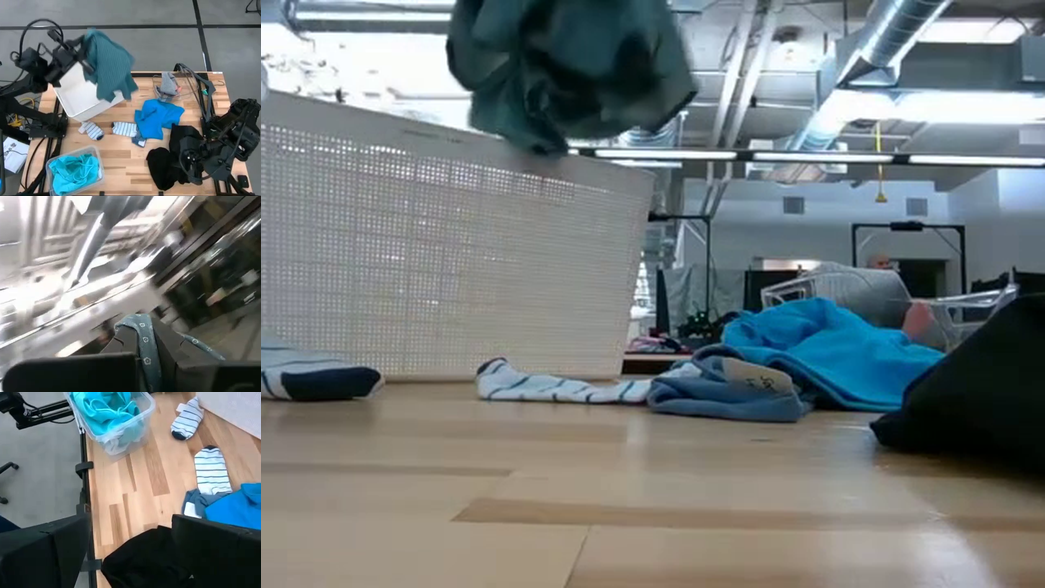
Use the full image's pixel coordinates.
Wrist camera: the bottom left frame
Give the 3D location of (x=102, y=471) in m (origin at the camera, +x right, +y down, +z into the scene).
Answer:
(-0.091, -0.060, 0.567)

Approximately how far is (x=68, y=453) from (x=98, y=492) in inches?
52.14

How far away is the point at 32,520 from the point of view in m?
1.46

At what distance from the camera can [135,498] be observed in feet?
1.69

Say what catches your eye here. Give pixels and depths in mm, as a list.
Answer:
- black clothes [158, 555]: 398 mm

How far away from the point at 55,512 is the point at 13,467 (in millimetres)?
712

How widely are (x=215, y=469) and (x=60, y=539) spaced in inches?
20.50

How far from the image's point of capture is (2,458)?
1795mm

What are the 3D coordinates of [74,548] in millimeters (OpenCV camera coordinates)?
(-26, 27, 79)

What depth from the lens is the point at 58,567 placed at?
6.4cm

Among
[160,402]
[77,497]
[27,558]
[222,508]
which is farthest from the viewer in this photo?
[77,497]

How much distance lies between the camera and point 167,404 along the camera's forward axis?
64.0cm

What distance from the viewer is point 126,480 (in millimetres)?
542

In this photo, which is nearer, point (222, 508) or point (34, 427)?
point (222, 508)

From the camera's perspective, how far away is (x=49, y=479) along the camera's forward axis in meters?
1.61

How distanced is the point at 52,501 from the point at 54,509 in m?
0.08

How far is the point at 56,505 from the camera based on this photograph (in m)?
1.49

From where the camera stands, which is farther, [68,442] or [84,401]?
[68,442]
